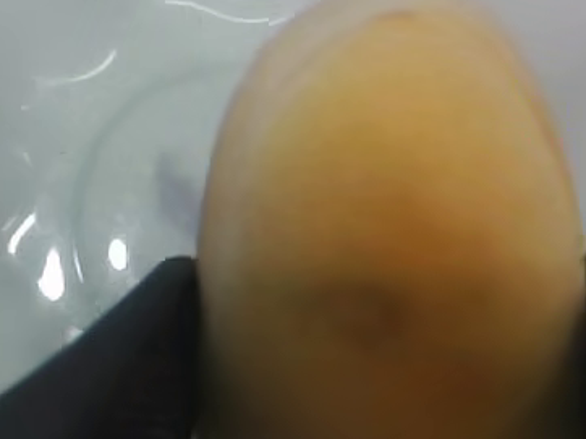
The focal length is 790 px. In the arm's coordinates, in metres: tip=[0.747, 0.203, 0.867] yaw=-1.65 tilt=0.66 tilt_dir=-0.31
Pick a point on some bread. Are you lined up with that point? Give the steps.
Bread: pixel (387, 229)
Where the gripper would land if lowered vertically: (387, 314)
Gap right in the picture ≈ -0.005 m
Gap up in the picture ≈ 0.010 m
Picture right, in the arm's axes = (cos(yaw), sin(yaw)) = (cos(-1.65), sin(-1.65)) = (-0.079, -0.997)
Picture up, in the arm's axes = (-sin(yaw), cos(yaw)) = (0.997, -0.079)
Move = gap right · picture right + gap up · picture up = -0.005 · (-0.079, -0.997) + 0.010 · (0.997, -0.079) = (0.010, 0.004) m
New position = tip + move = (0.747, 0.203) + (0.010, 0.004) = (0.757, 0.207) m
Length of the move = √(0.010² + 0.004²) = 0.011 m
Lined up (within 0.02 m)? 0.011 < 0.02, so yes
